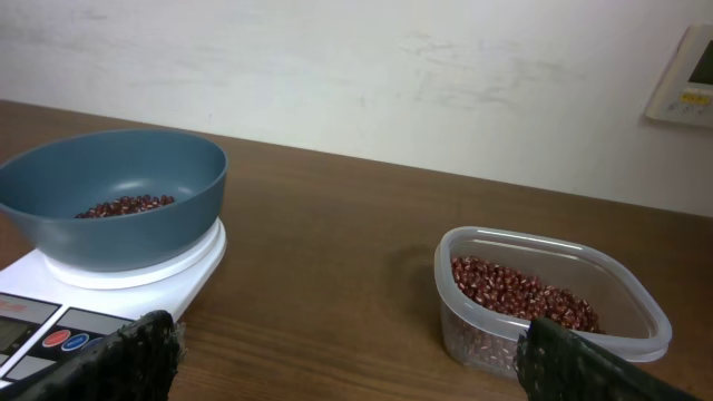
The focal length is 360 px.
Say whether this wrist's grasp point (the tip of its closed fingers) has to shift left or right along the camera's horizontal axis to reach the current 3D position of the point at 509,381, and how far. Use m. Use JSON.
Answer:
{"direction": "right", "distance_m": 0.123}

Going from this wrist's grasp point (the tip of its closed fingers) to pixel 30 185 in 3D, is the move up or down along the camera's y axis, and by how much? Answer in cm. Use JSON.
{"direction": "up", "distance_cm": 4.7}

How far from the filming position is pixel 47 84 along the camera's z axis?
0.66 metres

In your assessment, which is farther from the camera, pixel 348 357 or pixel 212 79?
pixel 212 79

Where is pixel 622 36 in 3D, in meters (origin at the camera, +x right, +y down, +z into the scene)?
(0.365, -0.223, 0.486)

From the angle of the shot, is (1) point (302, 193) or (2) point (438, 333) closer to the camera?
(2) point (438, 333)

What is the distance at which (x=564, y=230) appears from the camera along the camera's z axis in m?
0.50

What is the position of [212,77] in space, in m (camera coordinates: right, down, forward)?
(-0.238, -0.207, 0.608)

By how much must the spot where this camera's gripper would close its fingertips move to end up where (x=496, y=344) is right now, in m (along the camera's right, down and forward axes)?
(0.102, 0.068, 0.161)

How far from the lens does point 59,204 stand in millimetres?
323

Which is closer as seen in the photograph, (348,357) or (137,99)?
(348,357)

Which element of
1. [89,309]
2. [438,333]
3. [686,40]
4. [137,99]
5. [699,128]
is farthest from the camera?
[137,99]

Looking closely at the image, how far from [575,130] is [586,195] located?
11.9 cm

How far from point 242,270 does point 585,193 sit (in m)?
0.56

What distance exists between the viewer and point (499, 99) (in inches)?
21.70

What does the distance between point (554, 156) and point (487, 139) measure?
110mm

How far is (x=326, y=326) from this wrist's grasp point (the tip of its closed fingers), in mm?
228

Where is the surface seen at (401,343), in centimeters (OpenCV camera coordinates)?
(4.1, 12.1, 30.2)

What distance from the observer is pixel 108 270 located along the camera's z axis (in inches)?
10.74

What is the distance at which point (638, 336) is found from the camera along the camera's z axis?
0.26 metres

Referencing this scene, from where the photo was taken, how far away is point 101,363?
2.67 inches

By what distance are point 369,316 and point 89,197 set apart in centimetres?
29.2

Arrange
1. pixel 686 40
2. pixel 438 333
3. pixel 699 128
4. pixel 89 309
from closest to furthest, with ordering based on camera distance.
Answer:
1. pixel 89 309
2. pixel 438 333
3. pixel 686 40
4. pixel 699 128

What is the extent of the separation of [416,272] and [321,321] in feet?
0.40

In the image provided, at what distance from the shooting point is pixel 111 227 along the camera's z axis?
0.793ft

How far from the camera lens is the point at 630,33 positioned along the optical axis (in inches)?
19.03

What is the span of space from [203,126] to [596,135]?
0.66 m
